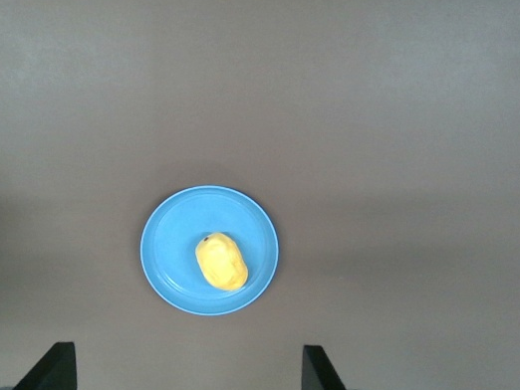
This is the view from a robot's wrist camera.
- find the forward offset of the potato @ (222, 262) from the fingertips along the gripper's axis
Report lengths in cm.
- ~36.2 centimeters.
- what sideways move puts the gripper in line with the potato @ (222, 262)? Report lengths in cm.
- Right 2.1 centimeters.
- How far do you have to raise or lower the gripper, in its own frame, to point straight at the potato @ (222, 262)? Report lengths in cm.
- Down 4.9 centimeters.
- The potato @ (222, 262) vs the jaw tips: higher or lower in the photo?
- Higher.
